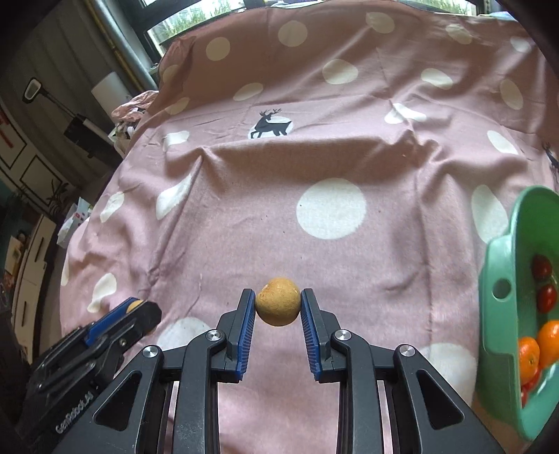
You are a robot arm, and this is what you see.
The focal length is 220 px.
depth at the point at (363,111):
25.9 centimetres
the point at (222,301) observed depth:
18.3 centimetres
depth to the point at (302,375):
13.6 centimetres
the point at (212,300) distance from lens:
18.5 centimetres
